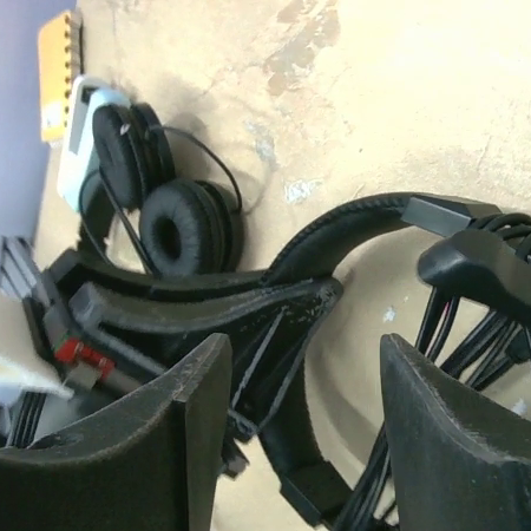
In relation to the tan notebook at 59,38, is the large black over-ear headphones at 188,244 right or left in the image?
right
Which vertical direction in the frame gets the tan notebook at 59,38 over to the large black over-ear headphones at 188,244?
down
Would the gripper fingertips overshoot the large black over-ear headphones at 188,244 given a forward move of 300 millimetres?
yes
